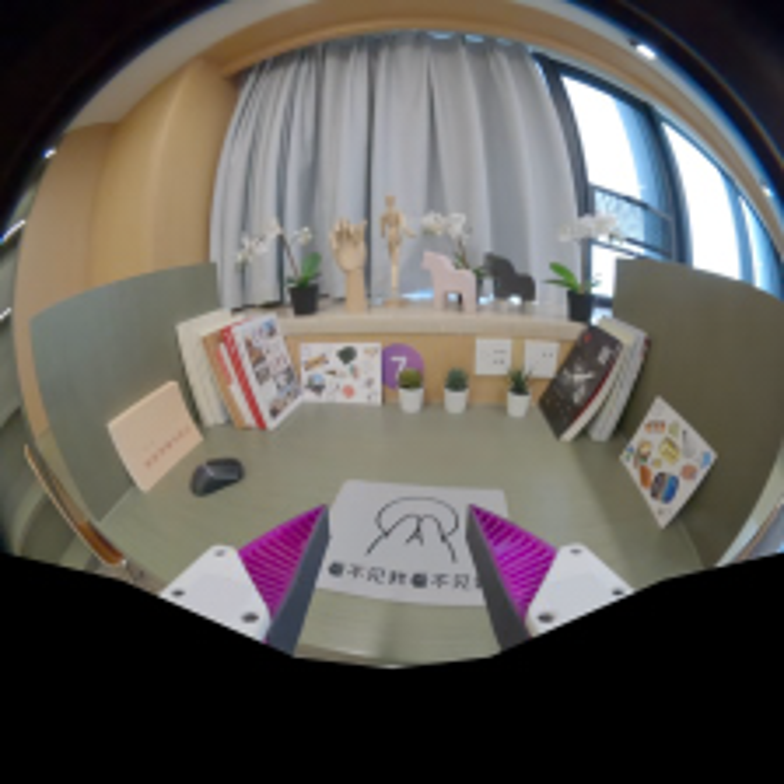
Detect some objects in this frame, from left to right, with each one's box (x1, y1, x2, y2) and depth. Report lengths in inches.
beige card: [108, 382, 203, 494]; 18.6 in
black computer mouse: [189, 458, 245, 497]; 17.6 in
book: [220, 315, 301, 430]; 24.3 in
white orchid plant: [238, 217, 322, 287]; 26.6 in
book: [301, 343, 382, 406]; 29.1 in
white paper sheet: [315, 480, 508, 606]; 14.5 in
wooden mannequin figure: [329, 217, 368, 312]; 26.8 in
wooden mannequin figure: [382, 196, 416, 304]; 29.4 in
small potted plant: [399, 368, 424, 413]; 27.1 in
white orchid plant: [420, 214, 486, 280]; 28.0 in
pink horse figurine: [424, 252, 476, 312]; 27.6 in
small potted plant: [444, 368, 469, 413]; 26.7 in
black horse figurine: [483, 252, 536, 301]; 26.8 in
small potted plant: [508, 371, 532, 416]; 24.9 in
book: [539, 326, 623, 441]; 21.8 in
white orchid plant: [546, 214, 623, 294]; 18.9 in
small potted plant: [546, 262, 602, 322]; 24.2 in
book: [588, 318, 651, 441]; 17.3 in

